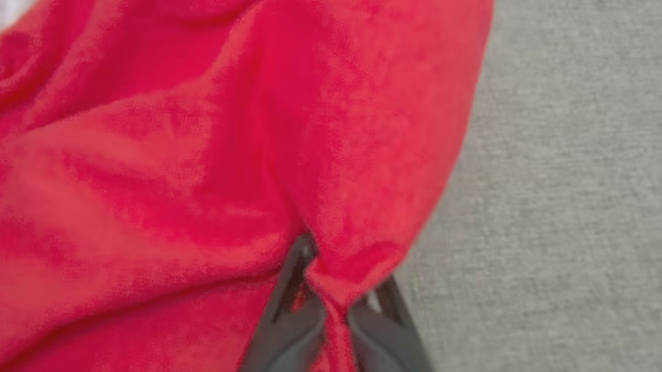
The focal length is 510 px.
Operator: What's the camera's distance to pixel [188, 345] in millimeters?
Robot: ~106 mm
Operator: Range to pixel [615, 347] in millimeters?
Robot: ~114 mm
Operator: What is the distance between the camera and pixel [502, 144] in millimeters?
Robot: ~138 mm
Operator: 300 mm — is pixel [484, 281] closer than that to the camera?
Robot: Yes
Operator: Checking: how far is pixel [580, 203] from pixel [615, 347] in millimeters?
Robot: ~37 mm
